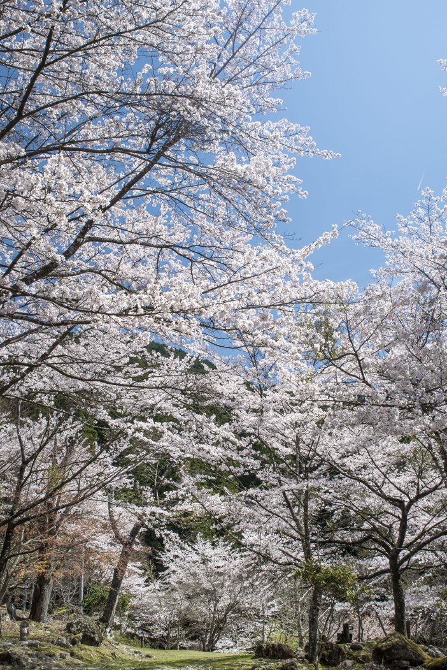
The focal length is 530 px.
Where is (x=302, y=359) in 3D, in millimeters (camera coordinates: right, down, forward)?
(1223, 381, 8168)

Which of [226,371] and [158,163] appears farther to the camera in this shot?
[226,371]

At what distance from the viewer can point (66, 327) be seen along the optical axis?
6205 millimetres

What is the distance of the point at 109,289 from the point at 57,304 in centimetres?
141

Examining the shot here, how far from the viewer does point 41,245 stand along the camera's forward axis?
4.55m

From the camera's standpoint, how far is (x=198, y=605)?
19130 mm

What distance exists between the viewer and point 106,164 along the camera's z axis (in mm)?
5926

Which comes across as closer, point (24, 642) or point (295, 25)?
point (295, 25)

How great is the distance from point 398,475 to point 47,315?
34.1 feet

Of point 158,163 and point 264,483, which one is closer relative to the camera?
point 158,163

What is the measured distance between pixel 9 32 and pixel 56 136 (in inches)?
50.5

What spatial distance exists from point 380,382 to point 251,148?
12.9 feet

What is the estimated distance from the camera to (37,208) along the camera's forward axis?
13.5ft

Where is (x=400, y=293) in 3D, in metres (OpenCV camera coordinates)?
(2.67, -0.62, 7.94)

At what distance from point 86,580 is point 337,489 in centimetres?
1972

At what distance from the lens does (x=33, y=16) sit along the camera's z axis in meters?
3.88

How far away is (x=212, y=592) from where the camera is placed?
17.8 m

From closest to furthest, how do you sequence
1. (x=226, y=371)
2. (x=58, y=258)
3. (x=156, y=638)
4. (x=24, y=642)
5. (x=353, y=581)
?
1. (x=58, y=258)
2. (x=226, y=371)
3. (x=353, y=581)
4. (x=24, y=642)
5. (x=156, y=638)

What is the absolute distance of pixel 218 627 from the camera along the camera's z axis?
18296mm

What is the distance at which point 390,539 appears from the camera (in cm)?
1129

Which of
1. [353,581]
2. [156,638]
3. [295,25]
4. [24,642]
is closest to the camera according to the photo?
[295,25]

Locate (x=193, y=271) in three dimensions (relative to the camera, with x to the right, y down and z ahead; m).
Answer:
(-0.31, -0.67, 5.68)

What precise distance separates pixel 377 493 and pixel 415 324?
4.80 metres
